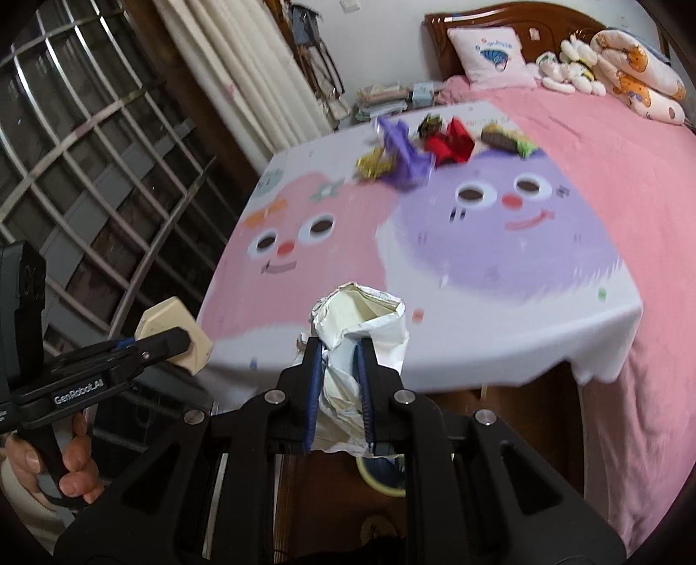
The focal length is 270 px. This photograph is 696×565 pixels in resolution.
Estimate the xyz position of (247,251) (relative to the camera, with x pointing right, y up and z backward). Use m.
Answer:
(-0.187, 0.044, -0.512)

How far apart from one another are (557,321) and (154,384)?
812mm

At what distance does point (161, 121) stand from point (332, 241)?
791 millimetres

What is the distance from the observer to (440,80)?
125.6cm

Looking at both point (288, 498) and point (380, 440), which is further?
point (288, 498)

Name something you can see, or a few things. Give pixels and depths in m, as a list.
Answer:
- crumpled white paper wrapper [361,322]: 0.121 m

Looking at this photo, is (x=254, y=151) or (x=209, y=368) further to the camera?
(x=254, y=151)

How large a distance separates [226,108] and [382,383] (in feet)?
3.103

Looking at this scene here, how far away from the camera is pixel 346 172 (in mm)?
559

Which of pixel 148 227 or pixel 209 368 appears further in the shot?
pixel 148 227

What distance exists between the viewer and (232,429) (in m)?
0.065

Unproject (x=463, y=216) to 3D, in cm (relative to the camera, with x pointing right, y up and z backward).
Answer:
(17.8, 8.4, -36.0)

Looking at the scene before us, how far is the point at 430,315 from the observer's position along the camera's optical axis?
0.956 ft

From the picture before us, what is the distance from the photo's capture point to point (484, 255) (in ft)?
1.010

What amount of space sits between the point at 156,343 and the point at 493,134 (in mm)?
602

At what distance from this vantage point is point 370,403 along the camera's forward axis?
0.255 feet

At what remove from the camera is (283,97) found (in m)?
0.840

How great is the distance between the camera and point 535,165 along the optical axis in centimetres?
36.3
